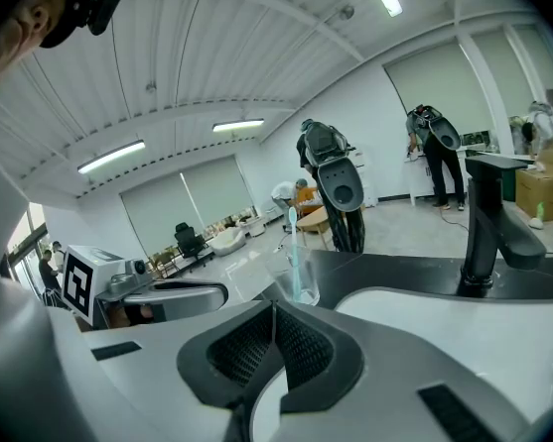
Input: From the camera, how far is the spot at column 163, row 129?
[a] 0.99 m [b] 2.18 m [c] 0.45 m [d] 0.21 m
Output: [b]
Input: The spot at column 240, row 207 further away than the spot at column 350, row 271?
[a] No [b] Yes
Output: [b]
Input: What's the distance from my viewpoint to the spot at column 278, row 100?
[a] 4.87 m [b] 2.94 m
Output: [b]
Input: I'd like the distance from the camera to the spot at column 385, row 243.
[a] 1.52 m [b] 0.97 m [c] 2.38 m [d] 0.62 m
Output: [a]
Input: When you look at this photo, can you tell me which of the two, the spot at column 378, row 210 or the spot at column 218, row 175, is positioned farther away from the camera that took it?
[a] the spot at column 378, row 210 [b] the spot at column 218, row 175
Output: [b]
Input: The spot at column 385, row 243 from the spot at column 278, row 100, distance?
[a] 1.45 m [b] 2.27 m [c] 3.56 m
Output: [c]
